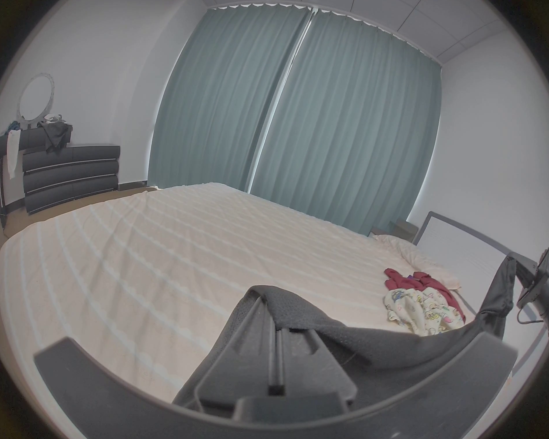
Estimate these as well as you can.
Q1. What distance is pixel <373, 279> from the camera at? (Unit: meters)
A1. About 0.532 meters.

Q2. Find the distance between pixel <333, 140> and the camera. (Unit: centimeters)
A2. About 128.7 centimeters.

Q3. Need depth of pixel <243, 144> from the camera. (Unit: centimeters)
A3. About 143.1 centimeters.

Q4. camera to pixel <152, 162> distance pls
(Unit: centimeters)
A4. About 165.8 centimeters.

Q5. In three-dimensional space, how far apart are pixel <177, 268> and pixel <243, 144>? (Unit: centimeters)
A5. About 143.1 centimeters.

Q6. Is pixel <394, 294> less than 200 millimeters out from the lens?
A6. No.

